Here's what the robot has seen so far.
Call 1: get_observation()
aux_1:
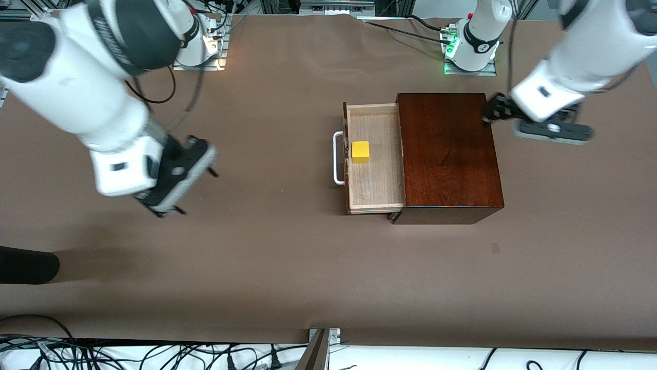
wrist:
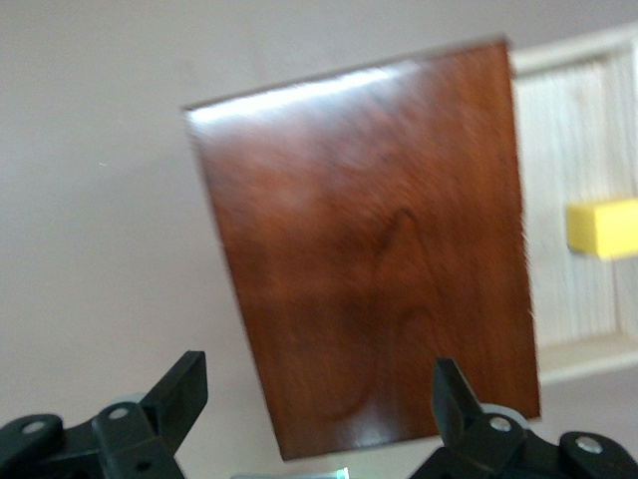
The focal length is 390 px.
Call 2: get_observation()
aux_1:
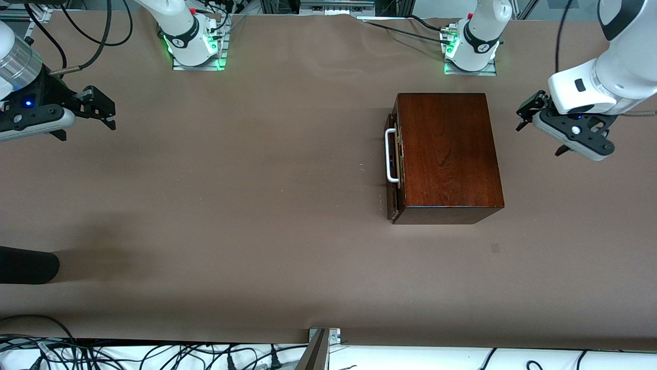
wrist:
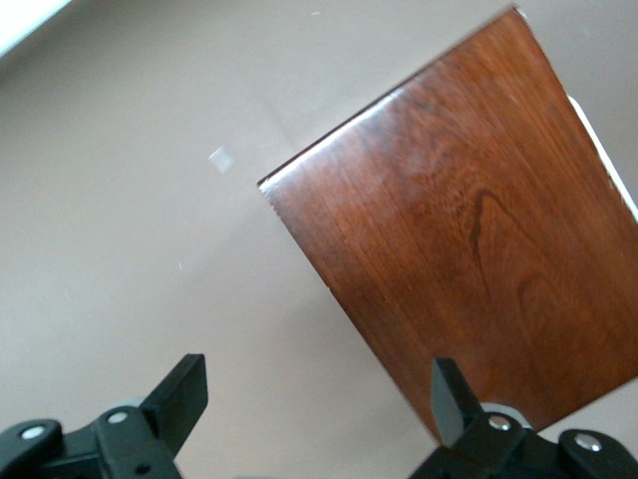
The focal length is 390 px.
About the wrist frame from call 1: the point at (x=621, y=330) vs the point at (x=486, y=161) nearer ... the point at (x=486, y=161)
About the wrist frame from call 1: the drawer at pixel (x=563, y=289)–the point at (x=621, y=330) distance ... 90 mm
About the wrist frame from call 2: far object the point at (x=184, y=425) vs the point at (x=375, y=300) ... the point at (x=375, y=300)
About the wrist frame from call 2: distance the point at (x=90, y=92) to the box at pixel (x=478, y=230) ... 530 mm
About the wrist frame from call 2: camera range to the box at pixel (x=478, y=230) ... 334 mm
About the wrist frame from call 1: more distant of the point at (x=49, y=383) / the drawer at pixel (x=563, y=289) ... the point at (x=49, y=383)
